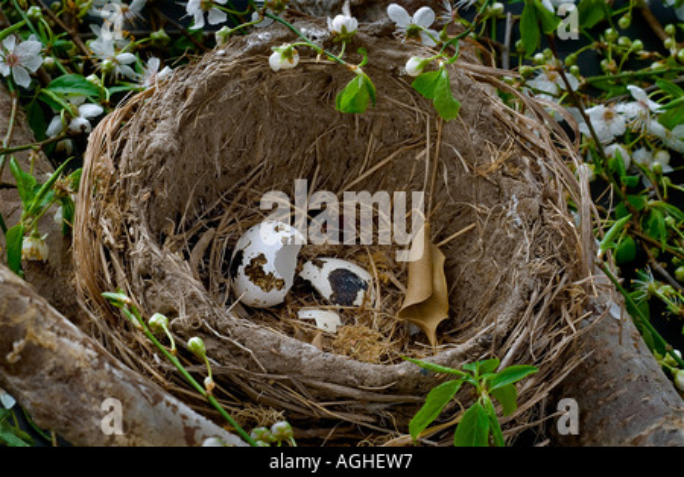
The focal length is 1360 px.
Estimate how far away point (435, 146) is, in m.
0.41
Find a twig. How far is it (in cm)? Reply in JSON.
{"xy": [576, 99], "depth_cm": 42.4}
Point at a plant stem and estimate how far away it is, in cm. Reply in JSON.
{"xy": [190, 377], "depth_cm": 31.7}
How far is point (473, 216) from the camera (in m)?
0.40
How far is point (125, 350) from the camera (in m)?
0.35
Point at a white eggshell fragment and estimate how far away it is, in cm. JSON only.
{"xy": [265, 263], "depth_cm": 39.3}
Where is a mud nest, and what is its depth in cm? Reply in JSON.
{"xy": [289, 137], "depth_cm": 41.6}
